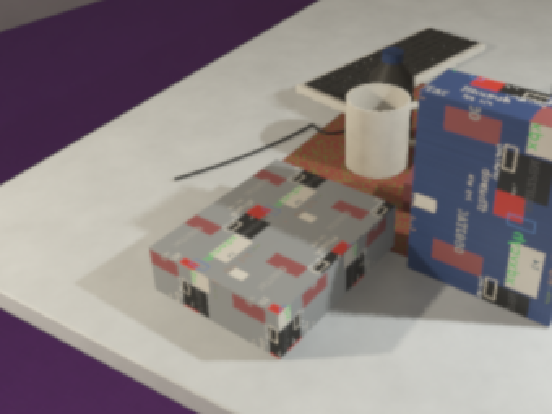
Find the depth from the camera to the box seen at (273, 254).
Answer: The scene depth at the box seen at (273, 254) is 74.6 cm.
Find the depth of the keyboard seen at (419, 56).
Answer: The scene depth at the keyboard seen at (419, 56) is 123.9 cm.
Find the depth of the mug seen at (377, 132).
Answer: The scene depth at the mug seen at (377, 132) is 91.9 cm.
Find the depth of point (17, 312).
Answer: The scene depth at point (17, 312) is 81.2 cm.
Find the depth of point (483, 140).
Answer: The scene depth at point (483, 140) is 66.5 cm.
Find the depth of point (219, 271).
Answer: The scene depth at point (219, 271) is 72.7 cm.
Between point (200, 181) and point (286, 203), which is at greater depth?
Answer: Comparing how far point (200, 181) and point (286, 203) are from the camera, the farther is point (200, 181).
